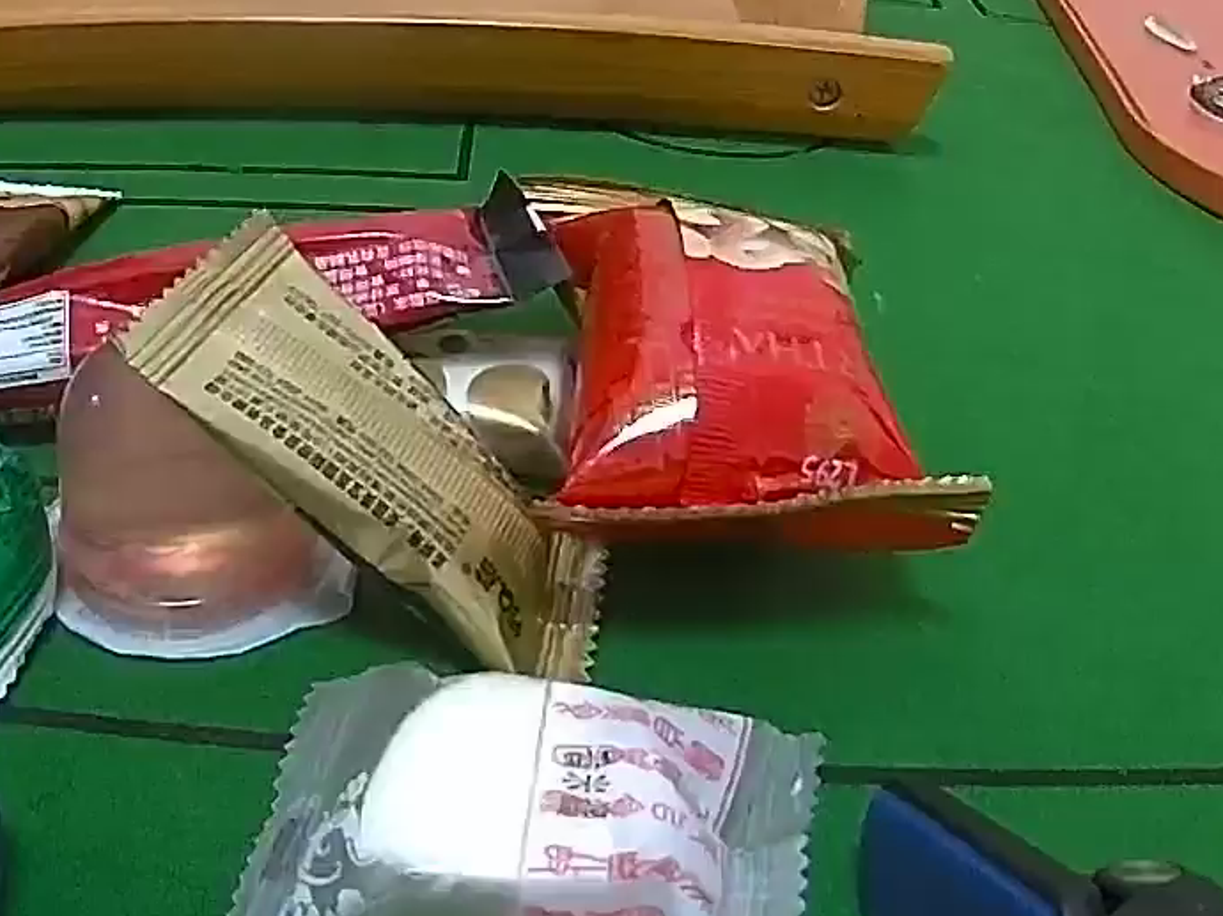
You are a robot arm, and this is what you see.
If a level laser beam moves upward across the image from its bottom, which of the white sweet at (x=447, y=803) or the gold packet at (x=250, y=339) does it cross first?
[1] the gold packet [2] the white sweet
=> [2] the white sweet
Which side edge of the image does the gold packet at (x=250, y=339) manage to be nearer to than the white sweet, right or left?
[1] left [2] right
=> [1] left
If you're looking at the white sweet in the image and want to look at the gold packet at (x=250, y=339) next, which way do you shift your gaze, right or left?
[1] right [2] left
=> [2] left
